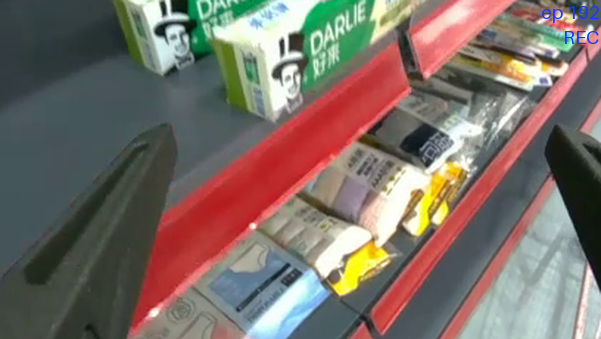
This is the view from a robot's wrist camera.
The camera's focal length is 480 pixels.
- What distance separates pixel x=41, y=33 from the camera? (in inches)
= 15.6
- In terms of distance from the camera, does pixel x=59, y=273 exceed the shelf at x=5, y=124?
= no
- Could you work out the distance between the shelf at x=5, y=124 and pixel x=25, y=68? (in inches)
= 2.6
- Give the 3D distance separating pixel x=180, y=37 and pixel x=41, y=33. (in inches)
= 6.0
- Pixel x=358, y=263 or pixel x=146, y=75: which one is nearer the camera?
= pixel x=146, y=75
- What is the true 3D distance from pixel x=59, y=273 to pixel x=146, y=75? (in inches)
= 10.5
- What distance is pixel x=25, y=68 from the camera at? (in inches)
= 14.2
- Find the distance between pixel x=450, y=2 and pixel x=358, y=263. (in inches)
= 16.0
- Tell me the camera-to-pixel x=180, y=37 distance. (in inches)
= 12.5
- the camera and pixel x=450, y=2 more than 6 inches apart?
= yes
